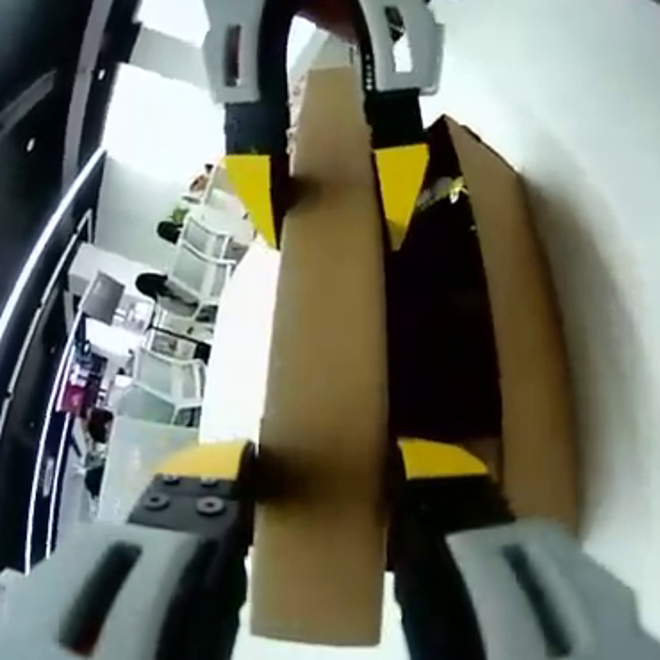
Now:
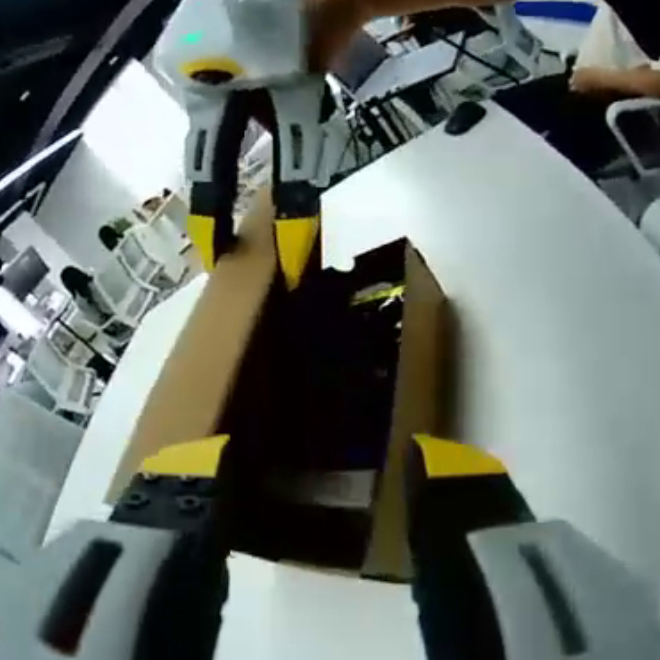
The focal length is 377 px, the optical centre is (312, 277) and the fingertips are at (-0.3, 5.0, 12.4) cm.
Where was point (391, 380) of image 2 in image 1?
[486, 305]
